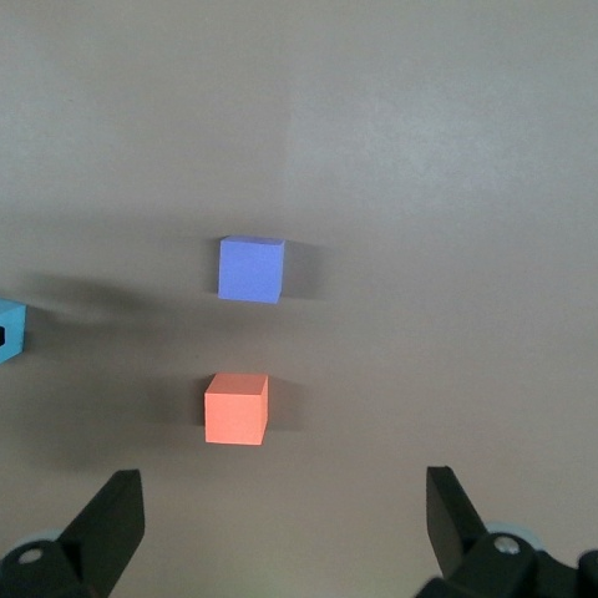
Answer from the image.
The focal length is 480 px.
**What's the distance from the claw tips to the purple block at (252, 269)?
Options: 18.0 cm | 5.1 cm | 9.6 cm | 33.9 cm**
33.9 cm

**What's the distance from the claw tips to the orange block at (237, 408)?
Options: 19.5 cm | 10.2 cm | 37.3 cm | 71.5 cm**
37.3 cm

